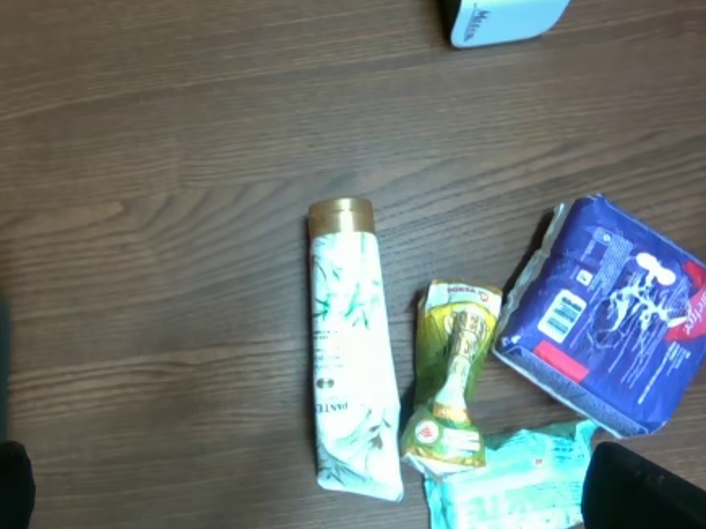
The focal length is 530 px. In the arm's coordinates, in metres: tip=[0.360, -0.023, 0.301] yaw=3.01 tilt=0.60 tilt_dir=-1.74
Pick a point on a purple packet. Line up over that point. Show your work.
Purple packet: pixel (617, 305)
Going straight down, the gripper lands at: (283, 388)
Offset right in the picture ≈ 0.224 m
Offset up in the picture ≈ 0.060 m
Picture right, in the arm's axes = (cos(yaw), sin(yaw)) = (cos(3.01), sin(3.01)) = (-0.991, 0.131)
Picture up, in the arm's axes = (-sin(yaw), cos(yaw)) = (-0.131, -0.991)
Move = offset right × picture right + offset up × picture up = 0.224 × (-0.991, 0.131) + 0.060 × (-0.131, -0.991) = (-0.230, -0.030) m
New position = tip + move = (0.360, -0.023) + (-0.230, -0.030) = (0.130, -0.053) m
Distance to move = √((-0.230)² + (-0.030)²) = 0.232 m
Lined up to begin with (within 0.02 m)? 0.232 ≥ 0.02, so no
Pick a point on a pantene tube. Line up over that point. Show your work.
Pantene tube: pixel (354, 380)
Going straight down, the gripper lands at: (283, 388)
Offset right in the picture ≈ 0.048 m
Offset up in the picture ≈ 0.008 m
Picture right, in the arm's axes = (cos(yaw), sin(yaw)) = (cos(3.01), sin(3.01)) = (-0.991, 0.131)
Picture up, in the arm's axes = (-sin(yaw), cos(yaw)) = (-0.131, -0.991)
Move = offset right × picture right + offset up × picture up = 0.048 × (-0.991, 0.131) + 0.008 × (-0.131, -0.991) = (-0.049, -0.002) m
New position = tip + move = (0.360, -0.023) + (-0.049, -0.002) = (0.311, -0.025) m
Distance to move = √((-0.049)² + (-0.002)²) = 0.049 m
Lined up to begin with (within 0.02 m)? 0.049 ≥ 0.02, so no
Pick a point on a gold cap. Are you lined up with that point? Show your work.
Gold cap: pixel (340, 216)
Going straight down, the gripper lands at: (283, 388)
Offset right in the picture ≈ 0.038 m
Offset up in the picture ≈ 0.123 m
Picture right, in the arm's axes = (cos(yaw), sin(yaw)) = (cos(3.01), sin(3.01)) = (-0.991, 0.131)
Picture up, in the arm's axes = (-sin(yaw), cos(yaw)) = (-0.131, -0.991)
Move = offset right × picture right + offset up × picture up = 0.038 × (-0.991, 0.131) + 0.123 × (-0.131, -0.991) = (-0.054, -0.117) m
New position = tip + move = (0.360, -0.023) + (-0.054, -0.117) = (0.306, -0.140) m
Distance to move = √((-0.054)² + (-0.117)²) = 0.129 m
Lined up (within 0.02 m)? 0.129 ≥ 0.02, so no
